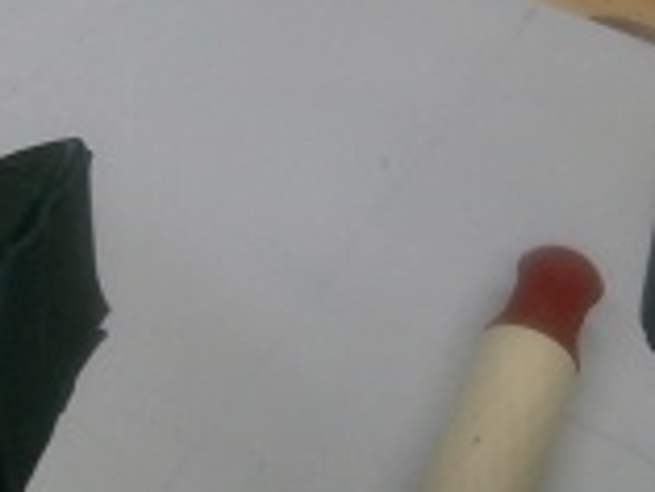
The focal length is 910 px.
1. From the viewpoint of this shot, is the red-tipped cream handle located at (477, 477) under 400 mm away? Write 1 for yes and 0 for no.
1
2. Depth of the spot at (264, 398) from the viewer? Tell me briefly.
About 220 mm.
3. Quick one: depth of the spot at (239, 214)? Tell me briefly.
Close to 254 mm.
